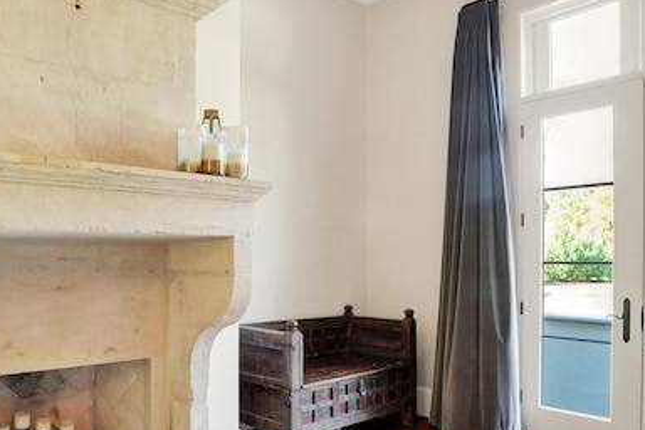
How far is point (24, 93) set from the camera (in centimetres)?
206

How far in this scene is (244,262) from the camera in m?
2.38

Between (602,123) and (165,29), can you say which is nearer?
(165,29)

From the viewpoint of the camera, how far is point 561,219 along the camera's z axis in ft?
12.1

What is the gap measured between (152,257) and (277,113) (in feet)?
5.88

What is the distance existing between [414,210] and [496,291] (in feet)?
3.19

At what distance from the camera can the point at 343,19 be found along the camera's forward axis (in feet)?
15.2

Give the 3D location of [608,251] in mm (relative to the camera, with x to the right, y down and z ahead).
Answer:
(1665, 229, 3504)

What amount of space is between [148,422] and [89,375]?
17.3 inches

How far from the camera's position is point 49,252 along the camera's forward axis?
7.43 ft

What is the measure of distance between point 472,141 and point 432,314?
126 centimetres

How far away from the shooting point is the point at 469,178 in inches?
152

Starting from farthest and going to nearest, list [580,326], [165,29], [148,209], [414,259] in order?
[414,259], [580,326], [165,29], [148,209]

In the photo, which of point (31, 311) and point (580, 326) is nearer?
point (31, 311)

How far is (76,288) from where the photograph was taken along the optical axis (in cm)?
232

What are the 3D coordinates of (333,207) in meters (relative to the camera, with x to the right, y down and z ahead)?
(0.07, -0.05, 4.39)

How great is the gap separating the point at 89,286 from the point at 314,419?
1.61 meters

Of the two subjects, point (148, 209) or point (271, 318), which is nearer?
point (148, 209)

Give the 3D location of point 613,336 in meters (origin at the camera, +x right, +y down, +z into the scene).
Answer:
(1.68, 0.73, 3.43)

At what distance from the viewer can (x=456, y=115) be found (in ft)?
13.2

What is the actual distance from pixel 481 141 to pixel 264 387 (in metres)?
2.12

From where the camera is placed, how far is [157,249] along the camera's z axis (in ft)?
8.61

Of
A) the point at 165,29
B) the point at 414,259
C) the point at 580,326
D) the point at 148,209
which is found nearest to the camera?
the point at 148,209
